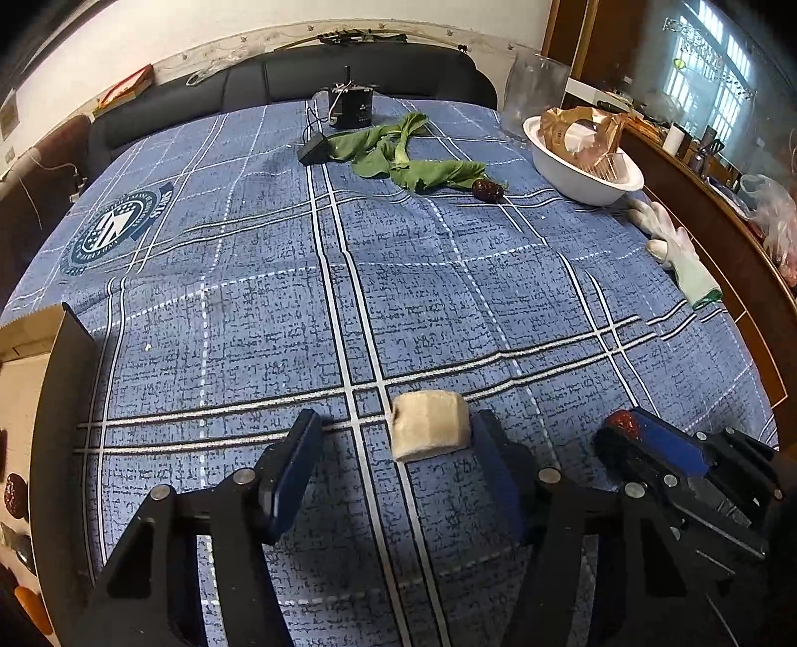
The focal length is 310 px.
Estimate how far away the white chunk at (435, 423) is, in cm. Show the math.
Actual size ~ 2.8 cm
Opposite edges: (391, 427), (469, 421)
Apparent size = sqrt((469 - 391)**2 + (427 - 421)**2) = 78 px
Depth = focal length * actual size / apparent size = 310 * 2.8 / 78 = 11.1 cm
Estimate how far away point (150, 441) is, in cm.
10.5
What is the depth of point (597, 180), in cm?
21.5
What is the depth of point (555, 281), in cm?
18.0
